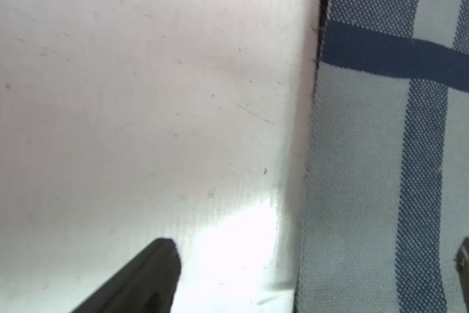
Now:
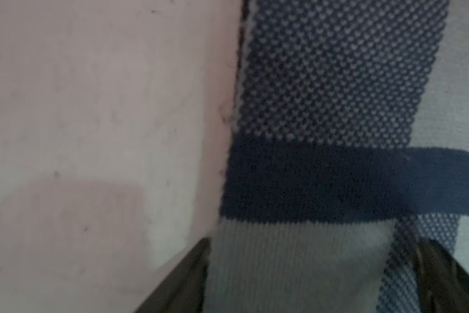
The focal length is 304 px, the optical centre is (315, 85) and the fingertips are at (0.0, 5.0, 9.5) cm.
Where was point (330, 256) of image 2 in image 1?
[376, 94]
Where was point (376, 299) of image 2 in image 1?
[403, 128]
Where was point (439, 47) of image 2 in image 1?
out of view
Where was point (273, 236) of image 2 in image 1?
[346, 75]
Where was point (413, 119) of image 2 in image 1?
[413, 22]
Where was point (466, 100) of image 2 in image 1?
[441, 15]
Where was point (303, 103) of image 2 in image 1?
[358, 6]
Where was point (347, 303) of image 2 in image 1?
[387, 125]
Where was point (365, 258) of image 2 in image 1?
[394, 100]
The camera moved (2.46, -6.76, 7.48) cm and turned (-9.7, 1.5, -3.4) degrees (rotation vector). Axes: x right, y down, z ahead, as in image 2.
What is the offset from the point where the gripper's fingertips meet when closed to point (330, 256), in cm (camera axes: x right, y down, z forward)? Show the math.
Same point in image 1: (376, 94)
Lens distortion: small
With the camera's turn undone = (376, 94) rotated by (9.7, -1.5, 3.4) degrees = (369, 46)
Parallax in y = 46 − 256 = -210 px
Pixels from centre = 46 − 85 = -39 px
Depth = (focal length × move down − pixels from centre × move ahead) / parallax = (304 × (-6.76) − (-39) × 7.48) / (-210) = (-2055.04 − (-291.72)) / (-210) = -1763.32 / (-210) = 8.4 cm
Right of the camera ≈ 0.4 cm
Down from the camera ≈ 4.4 cm
Offset = (right, down, depth) − fingertips = (0.4, 4.4, 8.4) − (0.0, 5.0, 9.5) = (0.4, -0.6, -1.1) cm
Between the fingers? maybe
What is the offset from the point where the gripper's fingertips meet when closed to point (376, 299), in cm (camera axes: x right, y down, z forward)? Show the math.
Same point in image 1: (403, 128)
Lens distortion: small
With the camera's turn undone = (403, 128) rotated by (9.7, -1.5, 3.4) degrees = (392, 81)
Parallax in y = 81 − 299 = -218 px
Pixels from centre = 81 − 85 = -4 px
Depth = (focal length × move down − pixels from centre × move ahead) / parallax = (304 × (-6.76) − (-4) × 7.48) / (-218) = (-2055.04 − (-29.92)) / (-218) = -2025.12 / (-218) = 9.3 cm
Right of the camera ≈ 1.9 cm
Down from the camera ≈ 6.1 cm
Offset = (right, down, depth) − fingertips = (1.9, 6.1, 9.3) − (0.0, 5.0, 9.5) = (1.9, 1.1, -0.2) cm
Between the fingers? yes
